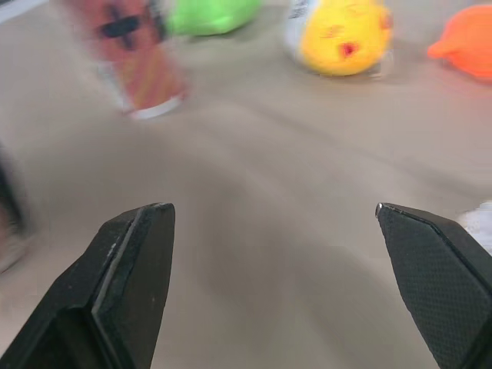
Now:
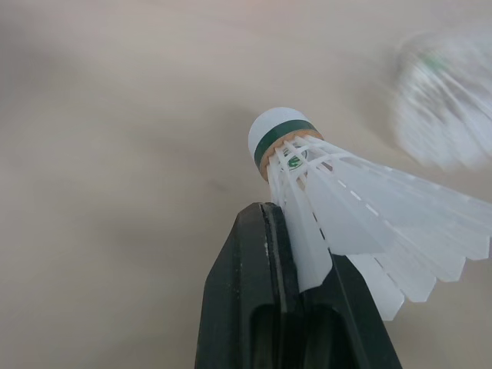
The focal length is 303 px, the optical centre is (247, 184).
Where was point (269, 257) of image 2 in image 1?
on the gripper
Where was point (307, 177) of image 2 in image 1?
out of view
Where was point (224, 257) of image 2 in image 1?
on the gripper
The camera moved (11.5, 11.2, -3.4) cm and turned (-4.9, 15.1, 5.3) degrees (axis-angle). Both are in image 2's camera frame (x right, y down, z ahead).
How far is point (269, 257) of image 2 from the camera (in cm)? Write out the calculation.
Same point in image 1: it moves with the camera, so can't triangulate
Depth by eye ≈ 6.5 cm
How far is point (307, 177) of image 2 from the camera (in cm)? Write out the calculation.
Same point in image 1: out of view, so can't triangulate
Depth by eye ≈ 8.7 cm
